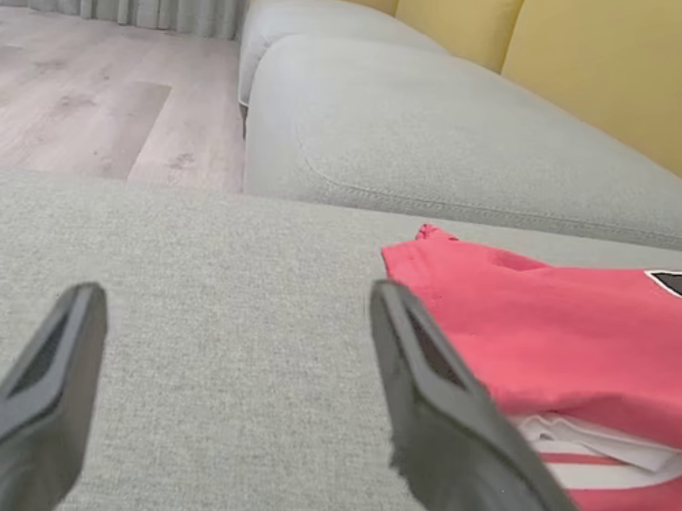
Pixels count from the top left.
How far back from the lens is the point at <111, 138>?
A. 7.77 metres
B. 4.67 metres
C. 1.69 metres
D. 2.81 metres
C.

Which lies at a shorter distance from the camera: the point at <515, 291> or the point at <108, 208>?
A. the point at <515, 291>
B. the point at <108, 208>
A.

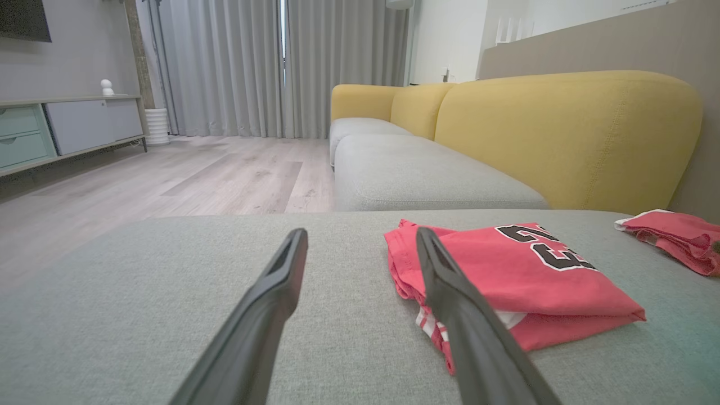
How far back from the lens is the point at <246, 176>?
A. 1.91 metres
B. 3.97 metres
A.

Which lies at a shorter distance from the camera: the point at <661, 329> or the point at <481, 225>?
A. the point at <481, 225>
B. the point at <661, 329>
B.

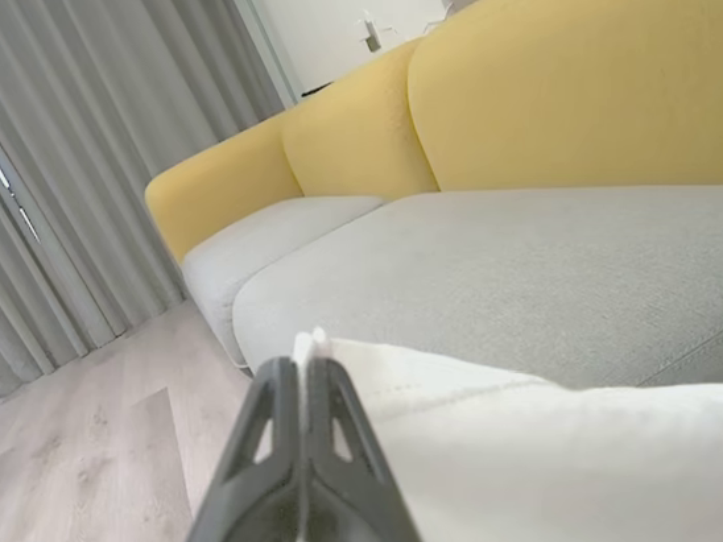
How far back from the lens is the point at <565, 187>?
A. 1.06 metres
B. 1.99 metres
A.

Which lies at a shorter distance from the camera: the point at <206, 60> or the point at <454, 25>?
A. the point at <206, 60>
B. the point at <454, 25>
B.

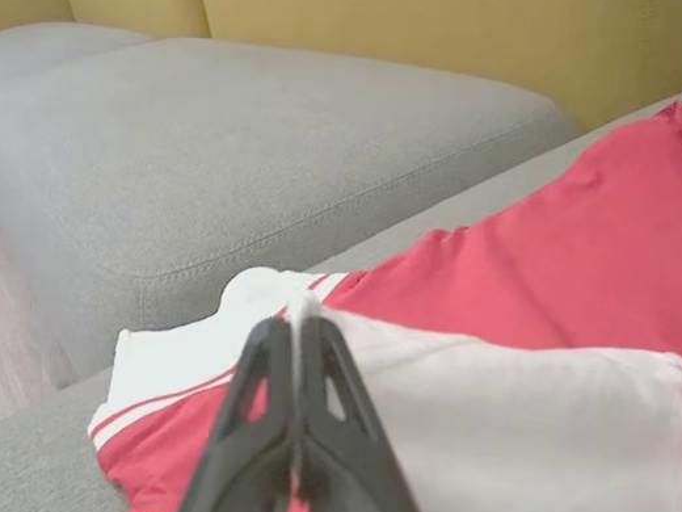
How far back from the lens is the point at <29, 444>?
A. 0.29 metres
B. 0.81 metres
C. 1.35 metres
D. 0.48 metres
A.

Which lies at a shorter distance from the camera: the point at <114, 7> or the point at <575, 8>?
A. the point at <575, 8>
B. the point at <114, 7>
A.

